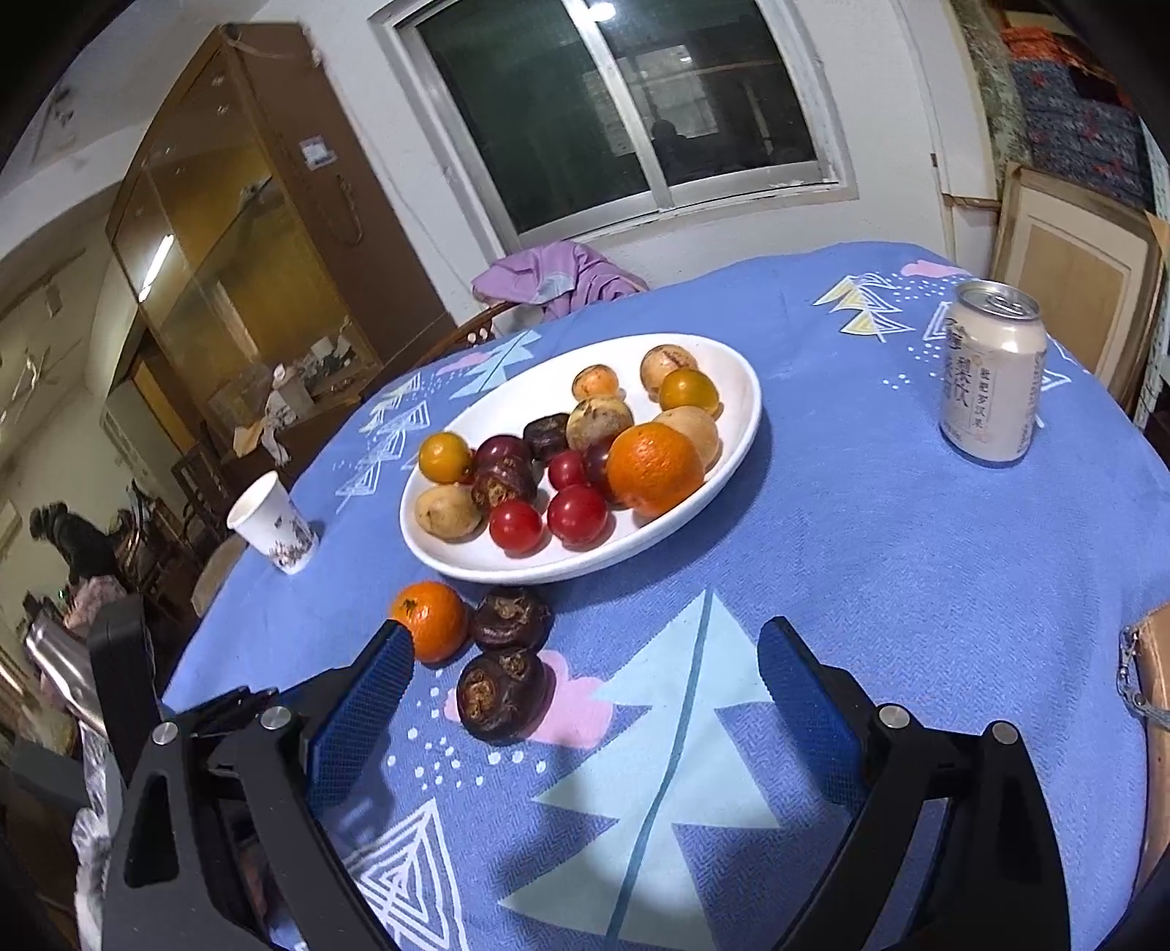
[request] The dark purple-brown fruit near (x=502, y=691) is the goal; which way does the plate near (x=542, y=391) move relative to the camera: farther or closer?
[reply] Closer.
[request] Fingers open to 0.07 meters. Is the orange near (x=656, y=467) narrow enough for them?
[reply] Yes.
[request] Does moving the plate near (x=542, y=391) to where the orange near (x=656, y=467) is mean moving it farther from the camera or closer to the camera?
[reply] Closer.
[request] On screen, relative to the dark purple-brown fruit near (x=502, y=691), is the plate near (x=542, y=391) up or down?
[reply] Up.
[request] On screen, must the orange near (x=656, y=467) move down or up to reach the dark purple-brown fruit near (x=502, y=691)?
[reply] Down.
